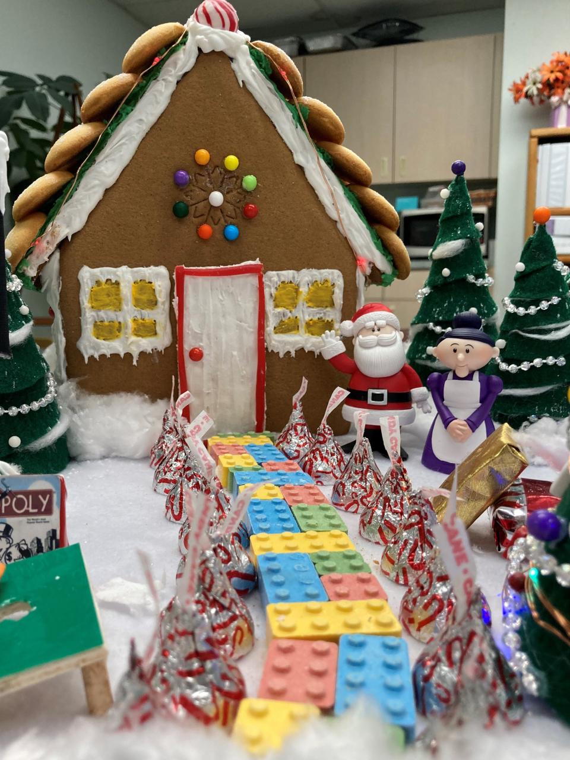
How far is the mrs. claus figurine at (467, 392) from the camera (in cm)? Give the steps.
Endpoints: (477, 313), (445, 474)
True size ≈ 7.5 cm
Size in pixels = √((477 - 445)² + (474 - 313)²) = 164 px
Focal length ≈ 600 px
Depth = focal length × true size / size in pixels = 600 × 7.5 / 164 = 27.4 cm
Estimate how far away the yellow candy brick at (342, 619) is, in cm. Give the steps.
Endpoints: (267, 624), (397, 618)
True size ≈ 3.1 cm
Size in pixels = √((397 - 267)² + (624 - 618)²) = 130 px
Depth = focal length × true size / size in pixels = 600 × 3.1 / 130 = 14.3 cm
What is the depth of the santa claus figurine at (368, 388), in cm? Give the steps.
Endpoints: (333, 331), (384, 456)
True size ≈ 6.7 cm
Size in pixels = √((384 - 333)² + (456 - 331)²) = 135 px
Depth = focal length × true size / size in pixels = 600 × 6.7 / 135 = 29.8 cm
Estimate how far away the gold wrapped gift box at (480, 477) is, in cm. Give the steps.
Endpoints: (439, 521), (517, 443)
True size ≈ 3.7 cm
Size in pixels = √((517 - 439)² + (521 - 443)²) = 110 px
Depth = focal length × true size / size in pixels = 600 × 3.7 / 110 = 20.2 cm
